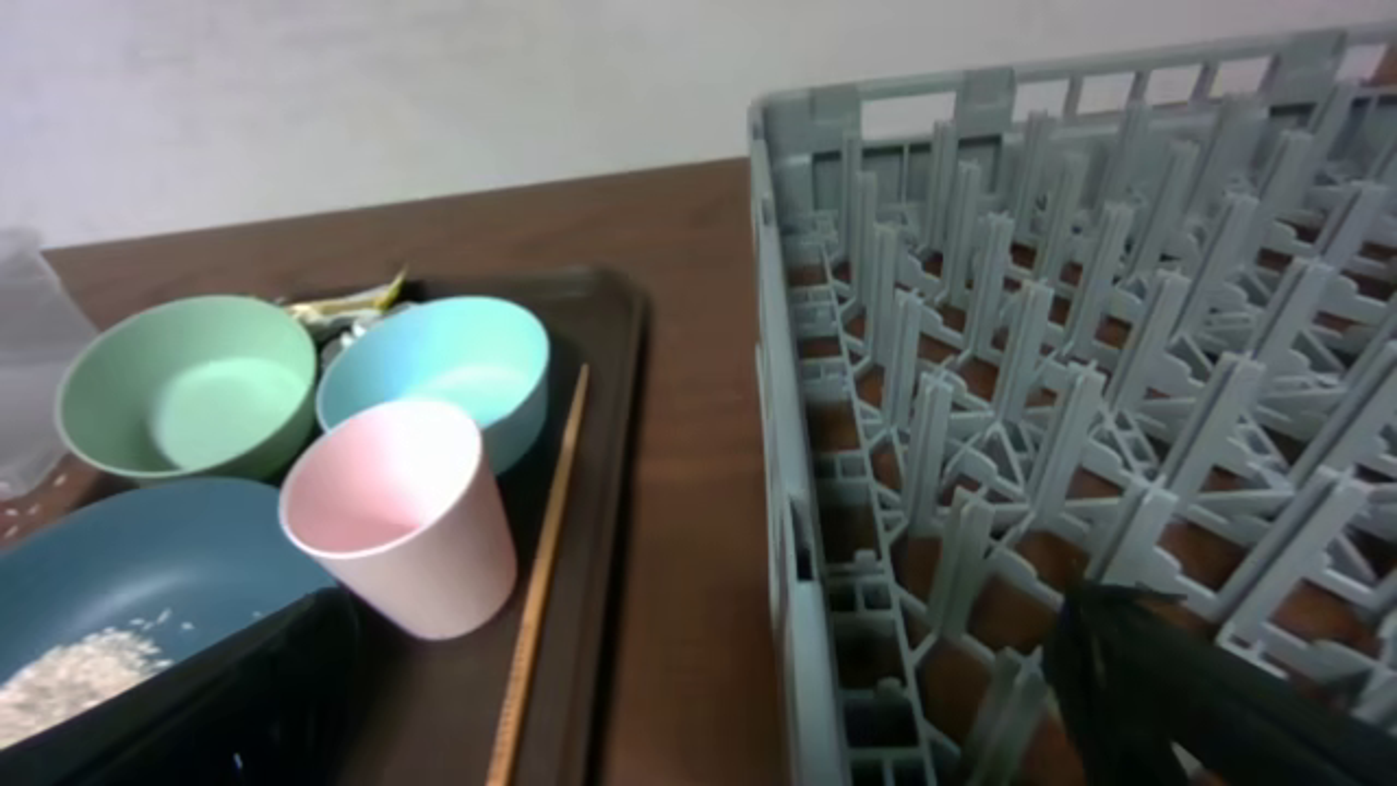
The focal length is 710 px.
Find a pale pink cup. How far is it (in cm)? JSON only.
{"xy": [389, 492], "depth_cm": 30.8}
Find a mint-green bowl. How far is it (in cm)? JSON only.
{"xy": [186, 389], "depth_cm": 41.2}
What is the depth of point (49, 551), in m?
0.316
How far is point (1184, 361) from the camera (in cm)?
35.9
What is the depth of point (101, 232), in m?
0.636
